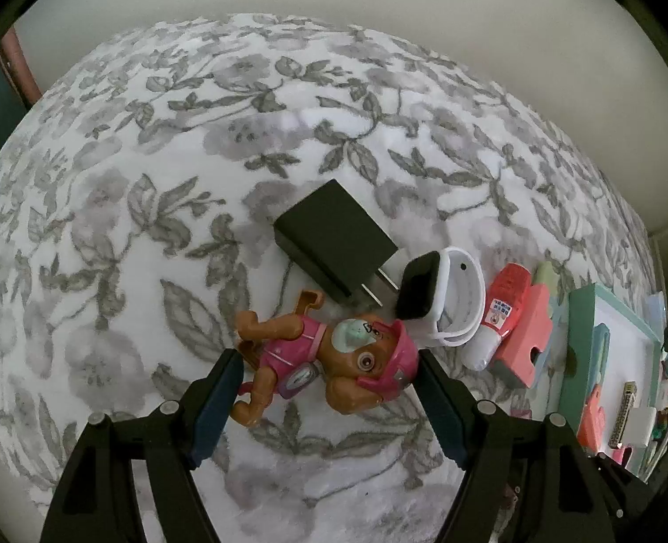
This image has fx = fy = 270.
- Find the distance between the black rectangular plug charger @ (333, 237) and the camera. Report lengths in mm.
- About 127mm.
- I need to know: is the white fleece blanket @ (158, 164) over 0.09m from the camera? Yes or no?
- Yes.
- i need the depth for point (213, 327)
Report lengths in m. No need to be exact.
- About 0.13m.
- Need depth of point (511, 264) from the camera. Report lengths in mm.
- About 153mm.
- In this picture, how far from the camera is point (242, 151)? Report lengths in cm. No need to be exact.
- About 17cm.
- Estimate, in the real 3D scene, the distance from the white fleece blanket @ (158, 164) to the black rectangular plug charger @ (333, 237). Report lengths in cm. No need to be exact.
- About 14cm.
